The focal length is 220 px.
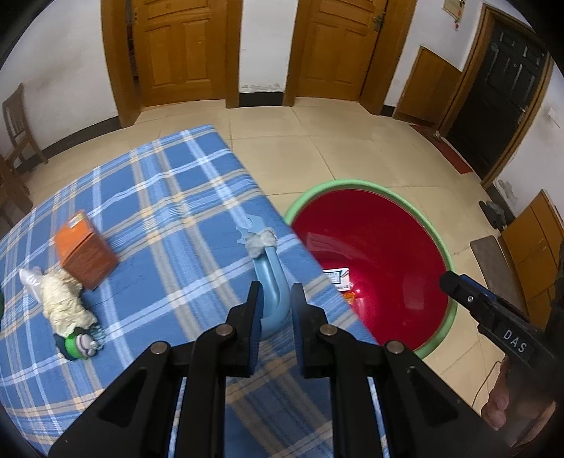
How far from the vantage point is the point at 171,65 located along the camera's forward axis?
1194 mm

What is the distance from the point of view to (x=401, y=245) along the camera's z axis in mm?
319

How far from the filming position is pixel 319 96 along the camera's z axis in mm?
1725

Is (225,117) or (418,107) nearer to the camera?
(225,117)

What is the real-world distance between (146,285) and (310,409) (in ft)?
0.539

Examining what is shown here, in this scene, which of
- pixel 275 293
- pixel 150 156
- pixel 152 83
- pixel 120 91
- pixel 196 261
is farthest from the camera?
pixel 152 83

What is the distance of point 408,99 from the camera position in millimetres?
1575

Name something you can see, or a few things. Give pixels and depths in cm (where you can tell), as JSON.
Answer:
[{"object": "blue plaid tablecloth", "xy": [169, 197], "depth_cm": 21.1}, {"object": "orange carton", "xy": [86, 250]}, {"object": "crumpled cream rag", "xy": [65, 303]}]

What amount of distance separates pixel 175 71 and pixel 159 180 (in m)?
1.768

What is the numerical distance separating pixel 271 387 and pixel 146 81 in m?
2.110

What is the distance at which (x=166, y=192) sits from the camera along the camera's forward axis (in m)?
0.214

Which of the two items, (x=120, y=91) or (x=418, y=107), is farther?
(x=418, y=107)

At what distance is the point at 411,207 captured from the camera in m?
0.275

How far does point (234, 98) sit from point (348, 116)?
94.2 cm

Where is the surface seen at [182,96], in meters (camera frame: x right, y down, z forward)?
(-0.826, -1.159, 1.439)

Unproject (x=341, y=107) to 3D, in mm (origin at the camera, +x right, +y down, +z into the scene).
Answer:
(560, -1131, 1669)

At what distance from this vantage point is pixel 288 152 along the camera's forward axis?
117.2cm

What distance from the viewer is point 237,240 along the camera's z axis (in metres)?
0.190
